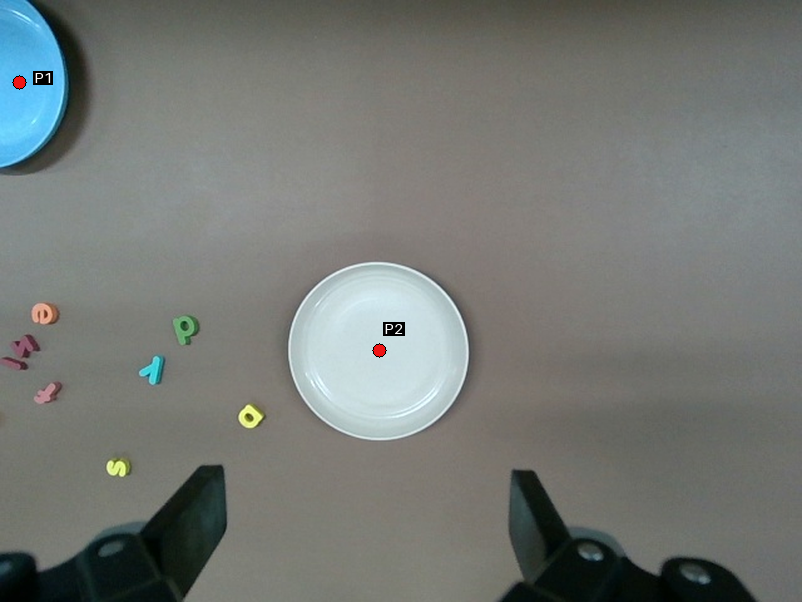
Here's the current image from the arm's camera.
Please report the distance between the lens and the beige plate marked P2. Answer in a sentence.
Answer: The camera is separated from the beige plate marked P2 by 55.1cm.
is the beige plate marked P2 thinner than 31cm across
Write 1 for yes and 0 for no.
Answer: 1
